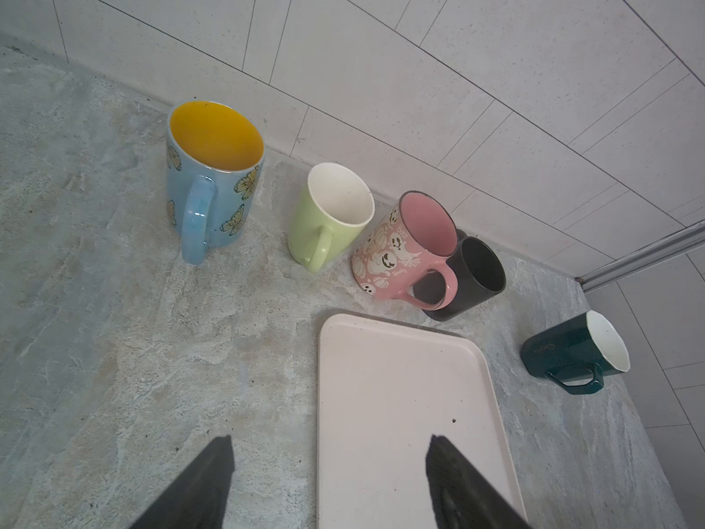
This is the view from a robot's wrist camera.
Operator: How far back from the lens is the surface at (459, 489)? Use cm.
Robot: approx. 7.0 centimetres
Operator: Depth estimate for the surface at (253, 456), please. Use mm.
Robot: approx. 255 millimetres
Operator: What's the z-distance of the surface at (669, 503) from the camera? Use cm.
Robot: approx. 53.0 centimetres
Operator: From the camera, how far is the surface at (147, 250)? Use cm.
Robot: approx. 29.5 centimetres
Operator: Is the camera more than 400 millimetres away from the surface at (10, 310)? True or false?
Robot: false
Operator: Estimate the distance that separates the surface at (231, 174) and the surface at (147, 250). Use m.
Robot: approx. 0.133 metres
